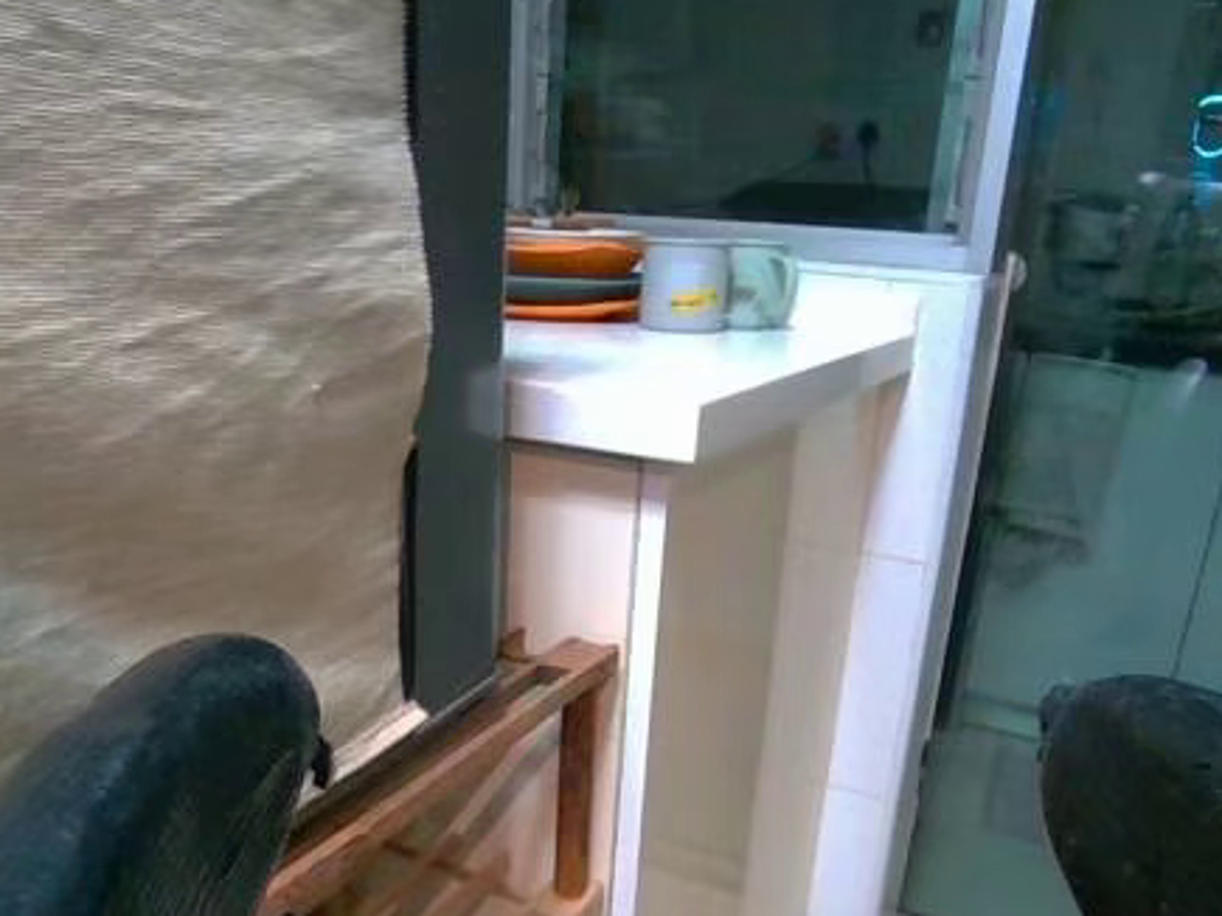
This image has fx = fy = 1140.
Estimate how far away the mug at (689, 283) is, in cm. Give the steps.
True size ≈ 7.4 cm
Endpoints: (644, 283), (728, 283)
Size in pixels = 728 - 644 = 84 px
Depth = focal length * true size / size in pixels = 1140 * 7.4 / 84 = 100.4 cm
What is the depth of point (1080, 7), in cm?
109.6
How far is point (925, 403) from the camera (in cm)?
110.2
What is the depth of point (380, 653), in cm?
52.7
